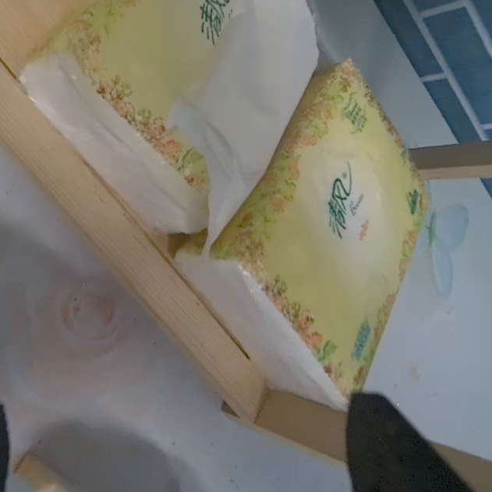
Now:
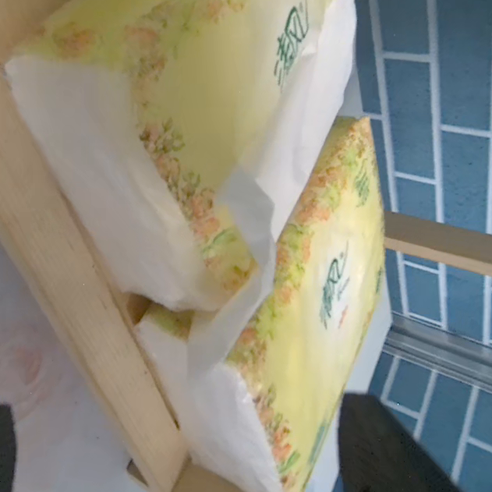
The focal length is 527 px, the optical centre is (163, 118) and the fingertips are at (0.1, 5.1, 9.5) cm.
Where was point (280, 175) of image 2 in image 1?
[232, 105]
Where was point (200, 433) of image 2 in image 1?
[260, 353]
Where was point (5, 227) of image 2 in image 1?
[47, 188]
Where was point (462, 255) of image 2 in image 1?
out of view
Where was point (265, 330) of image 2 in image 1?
[259, 231]
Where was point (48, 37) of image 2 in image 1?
[38, 50]
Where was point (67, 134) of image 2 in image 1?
[69, 112]
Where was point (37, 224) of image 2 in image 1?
[71, 185]
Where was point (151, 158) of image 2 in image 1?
[110, 104]
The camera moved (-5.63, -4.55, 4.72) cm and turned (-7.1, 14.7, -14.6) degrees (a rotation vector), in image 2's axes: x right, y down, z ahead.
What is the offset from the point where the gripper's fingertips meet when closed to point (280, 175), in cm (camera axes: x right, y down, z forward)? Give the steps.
In image 1: (232, 105)
Lens distortion: small
Without the rotation = (232, 105) rotated by (7.1, -14.7, 14.6) degrees = (107, 40)
Shift in x = 107 − 280 = -173 px
Pixels from centre = 107 − 163 = -56 px
Depth = (focal length × move right − pixels from centre × move ahead) / shift = (527 × (-5.63) − (-56) × 4.72) / (-173) = (-2967.01 − (-264.32)) / (-173) = -2702.69 / (-173) = 15.6 cm
Right of the camera = (x − centre x) × depth / focal length = (280 − 163) × 15.6 / 527 = 3.5 cm
Down from the camera = (y − centre y) × depth / focal length = (175 − 118) × 15.6 / 527 = 1.7 cm
Offset = (right, down, depth) − fingertips = (3.5, 1.7, 15.6) − (0.1, 5.1, 9.5) = (3.4, -3.4, 6.1) cm
If I closed now, would that point be between the fingertips? no
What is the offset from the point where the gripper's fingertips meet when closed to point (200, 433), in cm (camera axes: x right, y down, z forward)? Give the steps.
In image 1: (260, 353)
Lens distortion: small
Without the rotation = (260, 353) rotated by (7.1, -14.7, 14.6) degrees = (72, 278)
Shift in y = 278 − 433 = -155 px
Pixels from centre = 278 − 118 = 160 px
Depth = (focal length × move down − pixels from centre × move ahead) / shift = (527 × (-4.55) − 160 × 4.72) / (-155) = (-2397.85 − 755.2) / (-155) = -3153.05 / (-155) = 20.3 cm
Right of the camera ≈ 1.4 cm
Down from the camera ≈ 11.3 cm
Offset = (right, down, depth) − fingertips = (1.4, 11.3, 20.3) − (0.1, 5.1, 9.5) = (1.3, 6.2, 10.8) cm
If I closed now, would that point be between the fingertips? no
